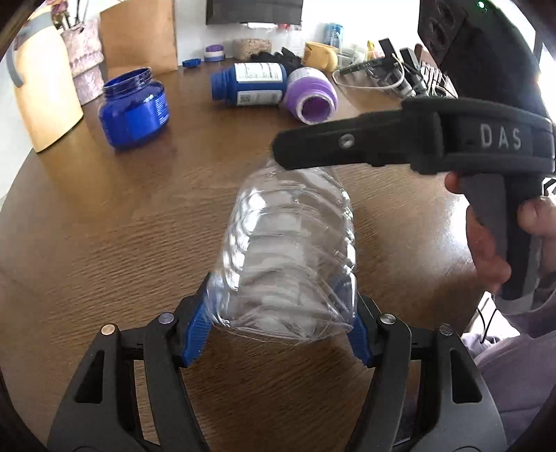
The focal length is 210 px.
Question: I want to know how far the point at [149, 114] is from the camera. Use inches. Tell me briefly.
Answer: 7.1 inches or so.

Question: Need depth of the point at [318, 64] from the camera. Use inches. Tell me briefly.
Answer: The depth is 17.5 inches.

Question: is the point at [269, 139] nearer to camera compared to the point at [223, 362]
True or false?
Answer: false

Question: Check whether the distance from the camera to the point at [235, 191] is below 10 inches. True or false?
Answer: true

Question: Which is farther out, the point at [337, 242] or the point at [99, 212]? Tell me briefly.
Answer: The point at [99, 212] lies farther out.

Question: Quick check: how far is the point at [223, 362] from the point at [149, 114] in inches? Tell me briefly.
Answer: That's roughly 9.4 inches.

